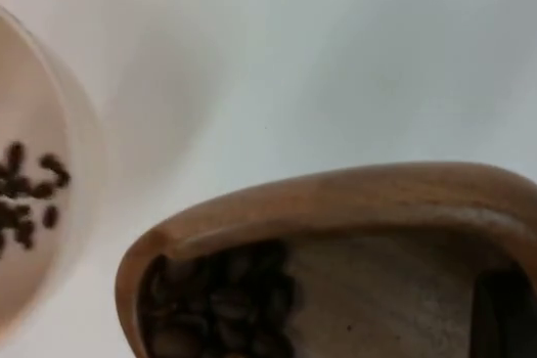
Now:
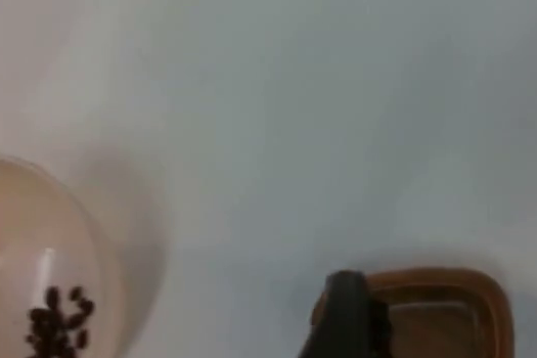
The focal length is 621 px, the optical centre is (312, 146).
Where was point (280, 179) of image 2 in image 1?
[292, 39]
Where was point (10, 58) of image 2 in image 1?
out of view
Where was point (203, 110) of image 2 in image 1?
out of view
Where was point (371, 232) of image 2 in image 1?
[375, 103]
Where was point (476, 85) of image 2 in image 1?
out of view
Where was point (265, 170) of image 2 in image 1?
[278, 27]
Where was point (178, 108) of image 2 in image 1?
out of view
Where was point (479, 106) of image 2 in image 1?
out of view
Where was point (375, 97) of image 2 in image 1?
out of view
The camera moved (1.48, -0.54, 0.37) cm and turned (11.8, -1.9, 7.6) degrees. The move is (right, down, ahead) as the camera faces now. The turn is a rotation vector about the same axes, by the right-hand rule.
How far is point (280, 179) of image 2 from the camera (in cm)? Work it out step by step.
Same point in image 1: (292, 39)
Lens distortion: small
With the camera's turn undone = (292, 39) rotated by (-11.8, 1.9, -7.6) degrees = (307, 170)
Shift in x = 307 - 280 = 27 px
Pixels from centre = 307 - 312 = -5 px
Depth = (focal length * move right - pixels from centre * move ahead) / shift = (621 * 1.48 - (-5) * 0.37) / 27 = (919.08 - (-1.85)) / 27 = 920.93 / 27 = 34.1 cm
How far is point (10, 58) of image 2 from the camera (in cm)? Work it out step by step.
Same point in image 1: out of view, so can't triangulate
Depth: about 40.1 cm
